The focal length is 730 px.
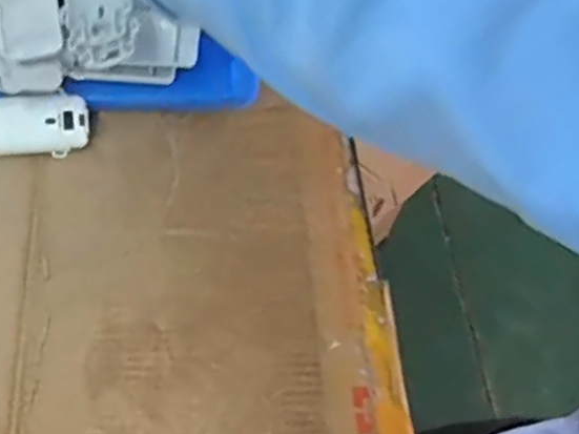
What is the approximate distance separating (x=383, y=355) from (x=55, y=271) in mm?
232

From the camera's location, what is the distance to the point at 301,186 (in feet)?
1.81

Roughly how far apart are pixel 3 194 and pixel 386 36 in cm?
37.0

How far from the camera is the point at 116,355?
481 mm

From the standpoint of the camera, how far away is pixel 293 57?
0.29m

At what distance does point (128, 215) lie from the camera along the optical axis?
20.67 inches

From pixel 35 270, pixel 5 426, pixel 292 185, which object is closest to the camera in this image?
pixel 5 426

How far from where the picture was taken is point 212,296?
19.93 inches

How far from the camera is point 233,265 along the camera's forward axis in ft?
1.71

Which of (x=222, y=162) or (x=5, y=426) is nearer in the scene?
(x=5, y=426)

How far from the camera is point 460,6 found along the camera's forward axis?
0.796 feet

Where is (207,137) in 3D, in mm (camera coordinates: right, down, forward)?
(-65, -62, 559)

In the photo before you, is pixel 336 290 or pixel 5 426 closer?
pixel 5 426

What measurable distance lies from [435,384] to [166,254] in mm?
812

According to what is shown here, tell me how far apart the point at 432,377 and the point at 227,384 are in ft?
2.64

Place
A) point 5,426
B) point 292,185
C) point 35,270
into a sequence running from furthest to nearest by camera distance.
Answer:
point 292,185 → point 35,270 → point 5,426

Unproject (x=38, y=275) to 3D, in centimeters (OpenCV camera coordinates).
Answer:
(-17.8, 4.2, 49.8)

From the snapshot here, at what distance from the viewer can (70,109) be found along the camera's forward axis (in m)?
0.53

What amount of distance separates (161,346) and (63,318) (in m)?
0.07

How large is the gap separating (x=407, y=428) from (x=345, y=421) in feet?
0.13

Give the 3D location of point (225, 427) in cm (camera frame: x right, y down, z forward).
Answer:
(-4.2, 13.3, 46.7)

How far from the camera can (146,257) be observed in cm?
51.2
